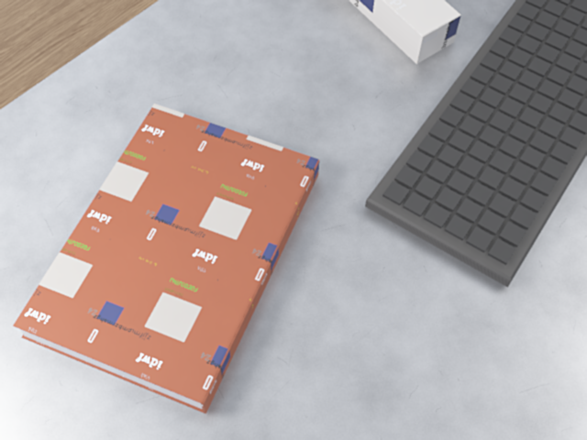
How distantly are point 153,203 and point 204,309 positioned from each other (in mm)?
102

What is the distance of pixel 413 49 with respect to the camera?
0.719m

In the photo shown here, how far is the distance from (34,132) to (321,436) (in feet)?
1.178

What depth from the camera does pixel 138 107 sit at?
698mm

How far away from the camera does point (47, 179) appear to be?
658 mm

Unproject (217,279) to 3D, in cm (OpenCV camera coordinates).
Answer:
(-5.6, 4.4, 58.7)

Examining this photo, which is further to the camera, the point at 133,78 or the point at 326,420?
the point at 133,78

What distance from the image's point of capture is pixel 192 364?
0.552 metres

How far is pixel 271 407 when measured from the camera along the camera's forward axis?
0.561 meters

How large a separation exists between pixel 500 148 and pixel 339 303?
0.194 metres

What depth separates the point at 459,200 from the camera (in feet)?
2.075

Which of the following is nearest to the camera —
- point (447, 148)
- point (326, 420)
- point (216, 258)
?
point (326, 420)

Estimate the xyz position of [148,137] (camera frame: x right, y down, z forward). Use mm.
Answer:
(-121, -68, 652)

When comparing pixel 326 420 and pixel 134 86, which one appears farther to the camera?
pixel 134 86

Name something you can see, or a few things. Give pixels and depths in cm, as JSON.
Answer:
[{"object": "keyboard", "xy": [498, 142], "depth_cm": 66.2}]

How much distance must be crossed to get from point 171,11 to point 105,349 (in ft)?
1.168

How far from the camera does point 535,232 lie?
62.2cm

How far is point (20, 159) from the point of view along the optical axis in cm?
66.7
